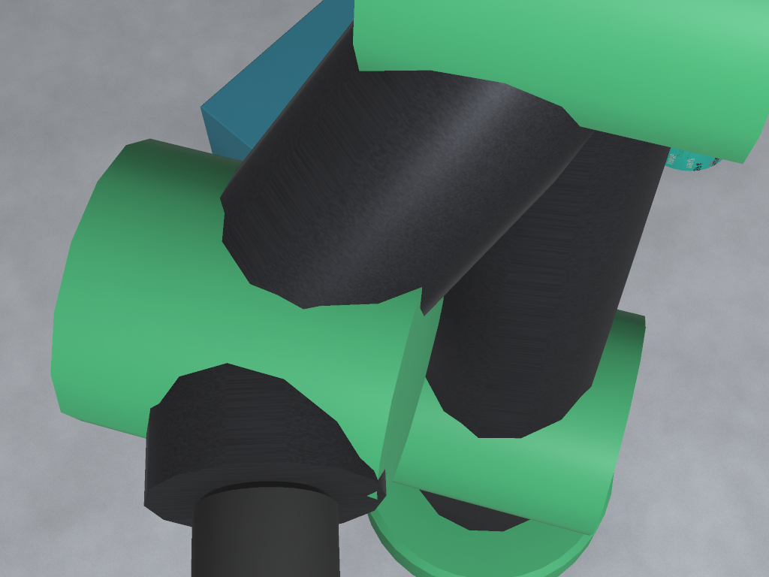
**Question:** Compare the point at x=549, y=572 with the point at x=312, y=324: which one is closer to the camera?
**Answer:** The point at x=312, y=324

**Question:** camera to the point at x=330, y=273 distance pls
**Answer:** Around 42.1 centimeters

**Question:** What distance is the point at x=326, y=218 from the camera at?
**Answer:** Around 41.4 centimeters

